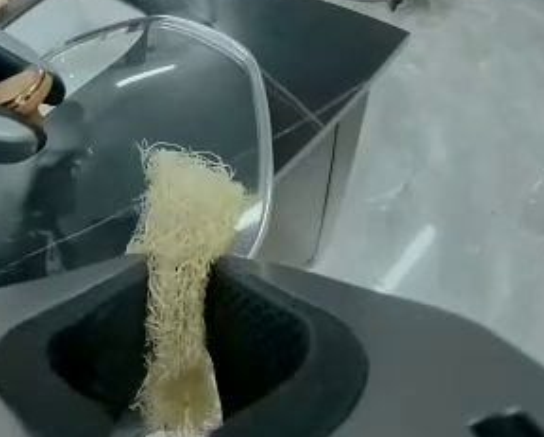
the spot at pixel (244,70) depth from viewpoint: 173 mm
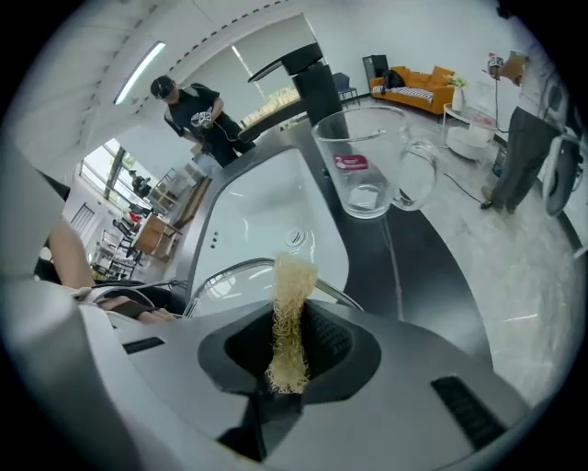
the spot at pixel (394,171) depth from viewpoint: 91 mm
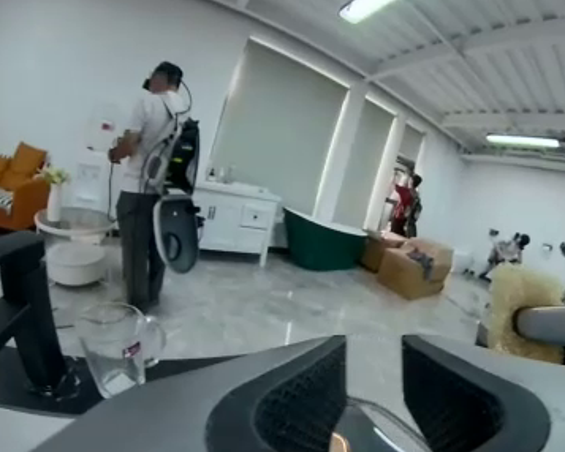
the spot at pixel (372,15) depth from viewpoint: 1843 mm
